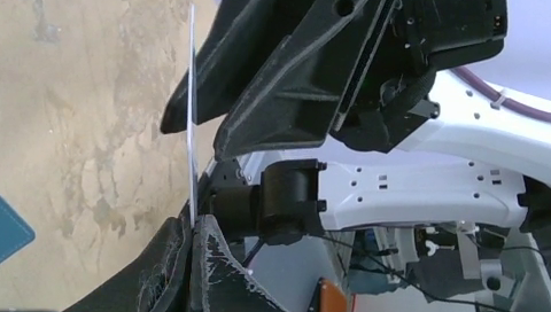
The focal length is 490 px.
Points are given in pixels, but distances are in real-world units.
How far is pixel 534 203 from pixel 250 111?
0.392m

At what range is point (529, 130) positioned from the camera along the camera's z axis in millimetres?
400

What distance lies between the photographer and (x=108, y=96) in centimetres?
47.2

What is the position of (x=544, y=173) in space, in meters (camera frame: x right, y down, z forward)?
(0.218, 0.014, 0.429)

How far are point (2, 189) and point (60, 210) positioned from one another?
0.058 metres

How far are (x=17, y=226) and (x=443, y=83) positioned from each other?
12.41 inches

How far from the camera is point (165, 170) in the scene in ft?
1.803

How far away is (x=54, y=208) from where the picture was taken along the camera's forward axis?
388 millimetres

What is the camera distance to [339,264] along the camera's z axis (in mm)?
1075

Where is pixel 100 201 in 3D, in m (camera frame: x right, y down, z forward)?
(-0.162, 0.042, 0.441)

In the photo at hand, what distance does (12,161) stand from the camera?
1.162 feet

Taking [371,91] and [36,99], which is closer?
[371,91]

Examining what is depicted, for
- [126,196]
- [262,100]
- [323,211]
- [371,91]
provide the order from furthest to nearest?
[323,211] → [126,196] → [371,91] → [262,100]

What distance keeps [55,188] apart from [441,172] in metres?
0.369

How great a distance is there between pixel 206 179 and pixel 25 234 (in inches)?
12.72

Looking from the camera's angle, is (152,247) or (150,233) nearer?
(152,247)

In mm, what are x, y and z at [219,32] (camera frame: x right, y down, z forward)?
(-22, -49, 193)

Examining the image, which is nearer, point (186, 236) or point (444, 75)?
point (186, 236)

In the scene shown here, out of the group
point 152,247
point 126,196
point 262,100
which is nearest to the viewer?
point 152,247

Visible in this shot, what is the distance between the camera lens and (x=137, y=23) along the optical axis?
0.534m

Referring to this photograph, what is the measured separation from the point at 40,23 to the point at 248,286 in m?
0.390

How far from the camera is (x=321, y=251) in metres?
1.004

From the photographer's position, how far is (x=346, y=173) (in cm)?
54.2
